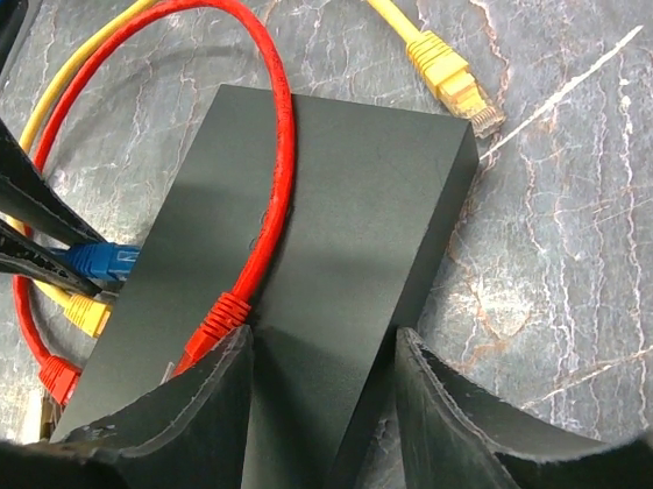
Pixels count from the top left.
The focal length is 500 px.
How far does the hand need to go straight ahead to be even with the yellow plug at pixel (440, 64), in centimeters? -> 8.5
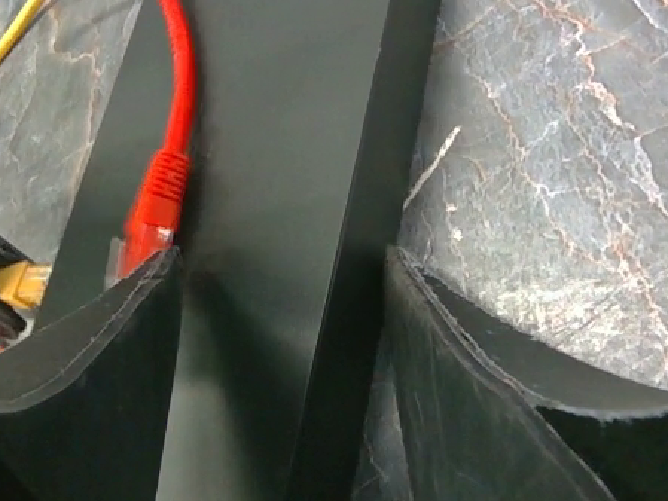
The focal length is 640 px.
How far does the hand need to go straight ahead to be even with the red-booted plug at pixel (152, 222), in centimeters? -> 1.2
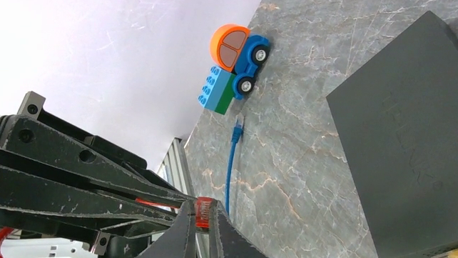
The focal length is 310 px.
How far does the hand need to go straight ahead to be even with the black box at pixel (421, 113), in centimeters? -> 8.4
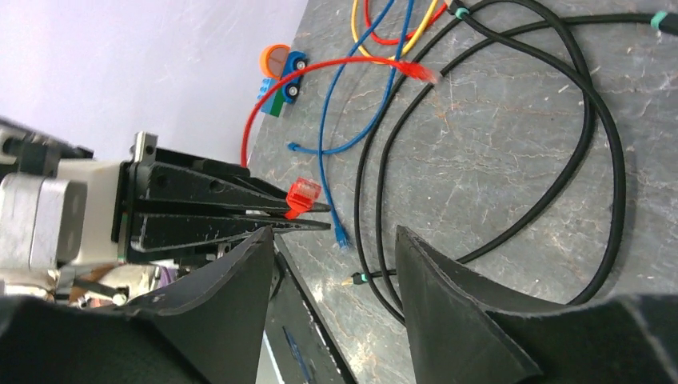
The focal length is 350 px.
How far does the hand need to go straight ahead to be even with the red plug at pixel (305, 190), in centimeters? -> 2.7
